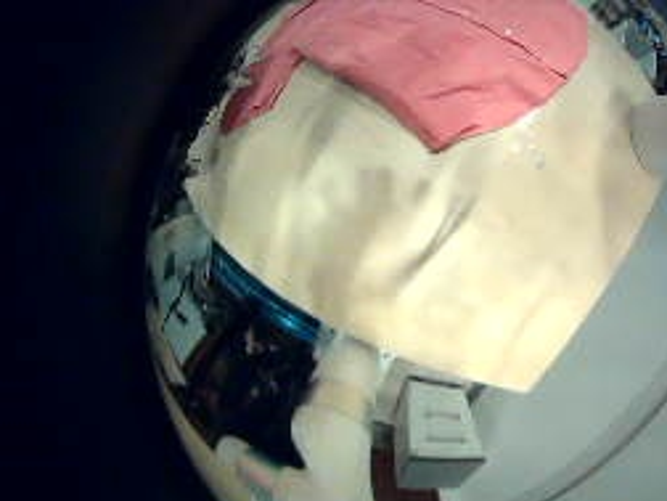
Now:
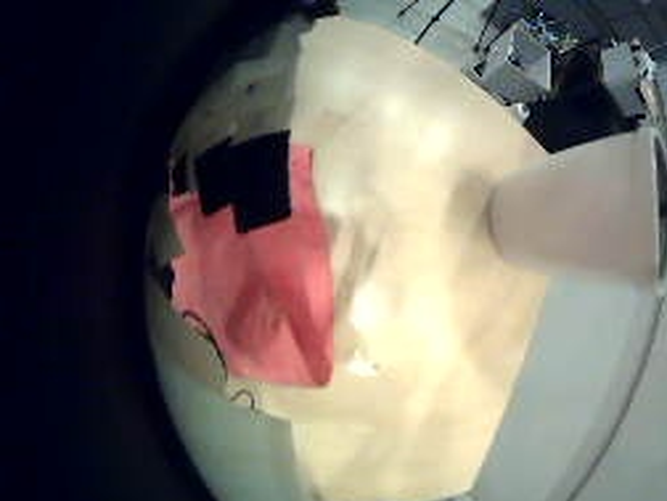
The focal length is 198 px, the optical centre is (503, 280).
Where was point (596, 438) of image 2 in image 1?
[644, 403]
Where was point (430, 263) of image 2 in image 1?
[594, 122]
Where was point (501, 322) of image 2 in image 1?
[624, 197]
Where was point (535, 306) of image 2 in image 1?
[646, 205]
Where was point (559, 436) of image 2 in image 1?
[606, 394]
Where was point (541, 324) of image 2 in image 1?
[615, 280]
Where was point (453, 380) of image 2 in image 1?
[583, 220]
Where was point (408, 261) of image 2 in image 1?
[583, 112]
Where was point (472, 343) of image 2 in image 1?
[604, 197]
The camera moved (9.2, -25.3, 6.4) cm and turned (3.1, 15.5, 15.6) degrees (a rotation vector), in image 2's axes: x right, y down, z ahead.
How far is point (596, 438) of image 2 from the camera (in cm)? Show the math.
In image 1: (644, 403)
Lens distortion: too large to triangulate
Depth by eye ≈ 56.4 cm
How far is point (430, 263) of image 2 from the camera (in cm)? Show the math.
In image 1: (594, 122)
Lens distortion: too large to triangulate
Depth by eye ≈ 23.2 cm
